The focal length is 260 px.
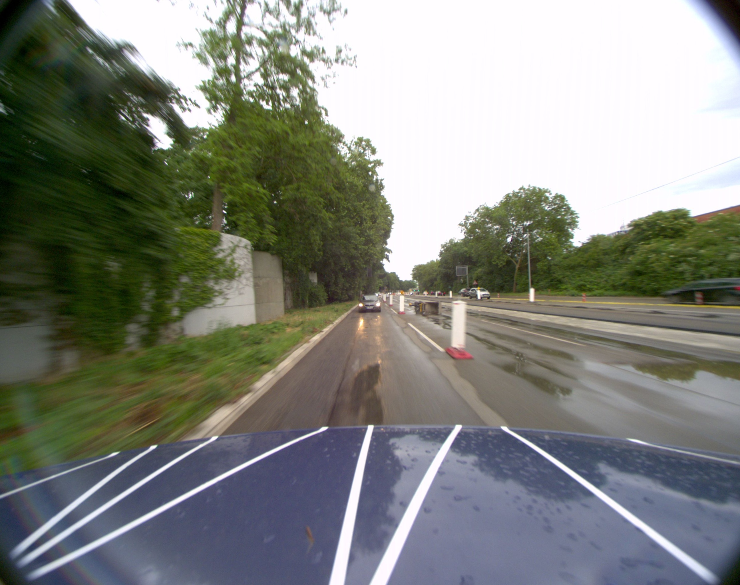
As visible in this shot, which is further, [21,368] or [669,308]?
[669,308]

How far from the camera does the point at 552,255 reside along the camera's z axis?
3706cm

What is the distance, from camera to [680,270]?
786 inches

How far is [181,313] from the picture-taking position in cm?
952

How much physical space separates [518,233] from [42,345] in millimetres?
53824

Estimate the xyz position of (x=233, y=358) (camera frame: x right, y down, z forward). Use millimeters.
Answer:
(-3215, 1460, 6069)

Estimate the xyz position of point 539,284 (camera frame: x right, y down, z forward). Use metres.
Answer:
(25.41, -1.72, 39.39)

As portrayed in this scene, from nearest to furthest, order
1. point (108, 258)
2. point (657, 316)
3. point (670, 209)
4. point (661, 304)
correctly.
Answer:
point (108, 258), point (657, 316), point (661, 304), point (670, 209)

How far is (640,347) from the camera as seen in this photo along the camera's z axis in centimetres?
649

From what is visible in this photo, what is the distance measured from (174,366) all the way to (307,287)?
20.3 metres

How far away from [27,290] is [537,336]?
39.9ft

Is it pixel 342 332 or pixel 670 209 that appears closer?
pixel 342 332

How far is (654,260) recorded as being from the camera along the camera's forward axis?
71.2ft

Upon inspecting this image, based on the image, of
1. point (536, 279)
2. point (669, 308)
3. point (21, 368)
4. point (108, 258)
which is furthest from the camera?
point (536, 279)

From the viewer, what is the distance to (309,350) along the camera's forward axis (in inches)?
286

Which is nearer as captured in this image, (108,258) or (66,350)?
(108,258)

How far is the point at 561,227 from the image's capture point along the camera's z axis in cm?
4116

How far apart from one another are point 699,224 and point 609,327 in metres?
23.6

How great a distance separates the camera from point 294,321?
44.5 ft

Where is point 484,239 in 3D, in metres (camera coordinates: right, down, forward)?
(19.27, -9.54, 44.44)

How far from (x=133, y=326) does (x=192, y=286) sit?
2096mm

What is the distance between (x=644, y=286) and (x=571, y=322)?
19257 millimetres

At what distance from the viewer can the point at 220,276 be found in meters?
10.4
